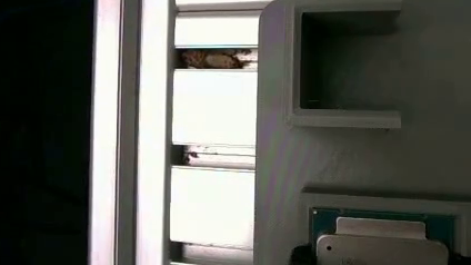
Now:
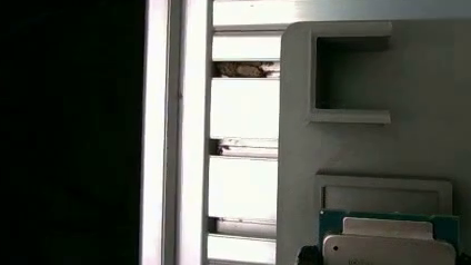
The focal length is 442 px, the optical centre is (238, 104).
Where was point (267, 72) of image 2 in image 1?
[243, 63]
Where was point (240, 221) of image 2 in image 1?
[210, 245]
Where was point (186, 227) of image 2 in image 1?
[143, 252]
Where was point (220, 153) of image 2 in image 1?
[186, 162]
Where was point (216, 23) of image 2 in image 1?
[179, 2]
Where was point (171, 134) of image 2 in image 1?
[126, 138]
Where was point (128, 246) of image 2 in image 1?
hidden
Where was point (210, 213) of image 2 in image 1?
[172, 236]
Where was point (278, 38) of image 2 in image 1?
[256, 19]
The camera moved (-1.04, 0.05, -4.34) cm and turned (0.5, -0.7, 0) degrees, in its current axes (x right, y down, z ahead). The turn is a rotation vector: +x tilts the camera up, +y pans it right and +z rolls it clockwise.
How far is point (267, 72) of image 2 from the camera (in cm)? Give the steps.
Match in image 1: (243, 63)
Lens distortion: small
Corrected for the turn = (243, 63) rotated by (-0.5, 0.7, 0) degrees = (248, 67)
Shift in x = 248 − 267 = -19 px
Pixels from centre = 248 − 238 = 10 px
Depth = (focal length × move right − pixels from centre × move ahead) / shift = (442 × (-1.04) − 10 × (-4.34)) / (-19) = (-459.68 − (-43.4)) / (-19) = -416.28 / (-19) = 21.9 cm
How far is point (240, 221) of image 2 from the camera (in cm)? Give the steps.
Match in image 1: (210, 245)
Lens distortion: small
Corrected for the turn = (210, 245) rotated by (-0.5, 0.7, 0) degrees = (215, 249)
Shift in y = 249 − 221 = 28 px
Pixels from centre = 249 − 104 = 145 px
Depth = (focal length × move down − pixels from centre × move ahead) / shift = (442 × 0.05 − 145 × (-4.34)) / 28 = (22.1 − (-629.3)) / 28 = 651.4 / 28 = 23.3 cm
